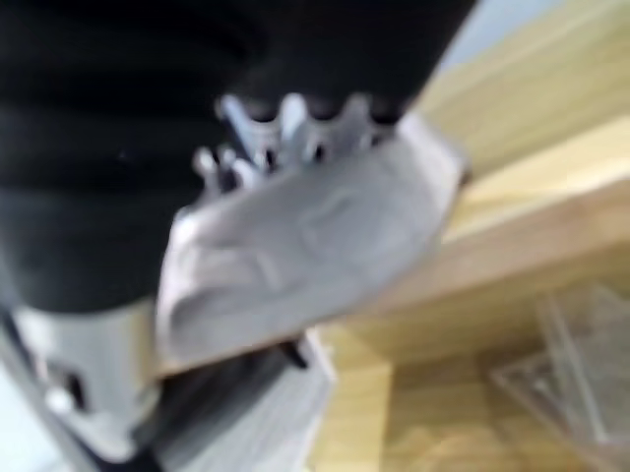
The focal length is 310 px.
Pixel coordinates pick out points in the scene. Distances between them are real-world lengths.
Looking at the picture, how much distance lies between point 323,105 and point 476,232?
69mm

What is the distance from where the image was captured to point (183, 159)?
2.62 inches

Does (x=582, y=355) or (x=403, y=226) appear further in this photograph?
(x=582, y=355)

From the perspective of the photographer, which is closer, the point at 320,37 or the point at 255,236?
the point at 320,37

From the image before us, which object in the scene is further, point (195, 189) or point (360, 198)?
point (360, 198)

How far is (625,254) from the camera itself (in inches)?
9.85

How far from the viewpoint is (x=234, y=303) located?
12.0cm

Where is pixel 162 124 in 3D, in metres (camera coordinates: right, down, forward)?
(-0.026, -0.024, 0.059)

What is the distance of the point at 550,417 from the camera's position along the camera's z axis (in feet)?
0.724

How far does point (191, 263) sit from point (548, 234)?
126 millimetres

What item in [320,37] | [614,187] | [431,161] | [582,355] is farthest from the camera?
[582,355]

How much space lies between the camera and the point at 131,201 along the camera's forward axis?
0.066 metres

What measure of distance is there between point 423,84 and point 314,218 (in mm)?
58

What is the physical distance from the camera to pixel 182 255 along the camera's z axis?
0.411ft

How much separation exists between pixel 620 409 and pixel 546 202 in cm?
19.5

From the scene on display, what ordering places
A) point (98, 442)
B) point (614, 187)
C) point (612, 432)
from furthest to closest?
point (612, 432), point (98, 442), point (614, 187)

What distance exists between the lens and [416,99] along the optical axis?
0.285 feet

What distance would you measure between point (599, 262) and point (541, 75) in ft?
0.530

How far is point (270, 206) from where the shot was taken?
126mm

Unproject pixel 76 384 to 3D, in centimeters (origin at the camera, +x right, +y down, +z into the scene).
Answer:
(-6.5, 3.9, 9.0)

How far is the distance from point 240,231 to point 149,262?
4.9 cm

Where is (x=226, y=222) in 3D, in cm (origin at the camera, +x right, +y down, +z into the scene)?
(-3.0, -1.2, 12.7)

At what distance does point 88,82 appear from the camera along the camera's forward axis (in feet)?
0.159
